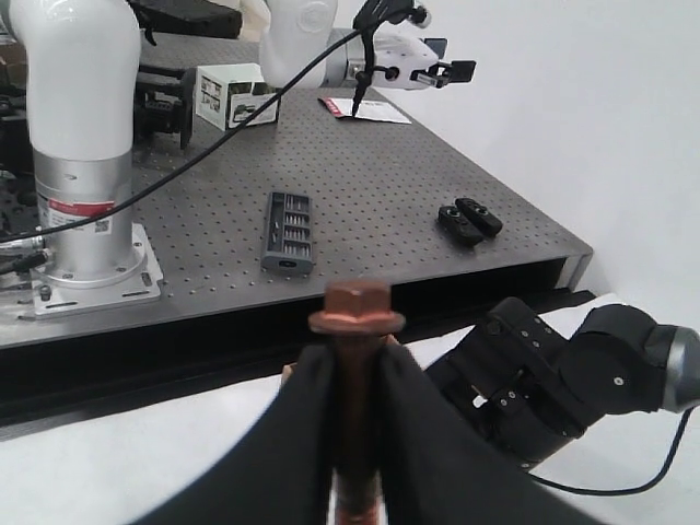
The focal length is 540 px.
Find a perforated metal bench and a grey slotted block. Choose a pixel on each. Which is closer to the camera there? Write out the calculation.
Perforated metal bench: pixel (383, 186), depth ~ 97.0 cm
Grey slotted block: pixel (290, 230), depth ~ 75.0 cm
Compare the depths: 75.0 < 97.0
Closer: grey slotted block
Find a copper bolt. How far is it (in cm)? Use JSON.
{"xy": [356, 312], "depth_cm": 10.7}
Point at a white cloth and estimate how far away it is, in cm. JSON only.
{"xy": [111, 461], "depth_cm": 50.1}
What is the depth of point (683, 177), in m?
0.796
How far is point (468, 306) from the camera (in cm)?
83.2
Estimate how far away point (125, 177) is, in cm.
57.1
